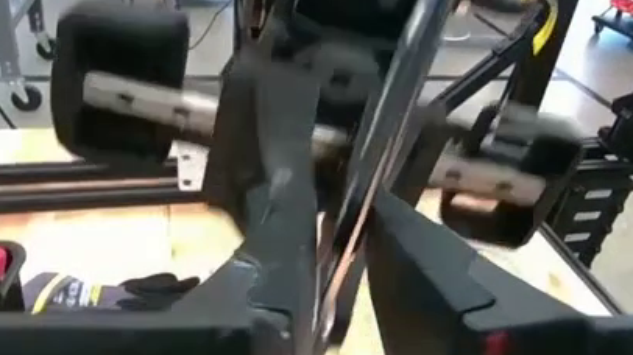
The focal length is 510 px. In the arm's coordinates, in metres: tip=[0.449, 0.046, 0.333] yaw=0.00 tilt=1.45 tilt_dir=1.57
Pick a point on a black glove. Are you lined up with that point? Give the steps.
Black glove: at (109, 295)
Spot straight below the gripper: (337, 288)
Error right in the image ~ -0.166 m
Error up in the image ~ 0.240 m
Image right, in the arm's axes = (cos(yaw), sin(yaw)) = (cos(0.00), sin(0.00)) = (1.000, 0.000)
Image up, in the arm's axes = (-sin(yaw), cos(yaw)) = (0.000, 1.000)
Move = error right * image right + error up * image up = -0.166 * (1.000, 0.000) + 0.240 * (0.000, 1.000) = (-0.166, 0.240) m
Target = tip + move = (0.449, 0.046) + (-0.166, 0.240) = (0.283, 0.286) m
Distance to move = sqrt((-0.166)**2 + 0.240**2) = 0.292 m
Lined up (within 0.02 m)? 0.292 >= 0.02, so no
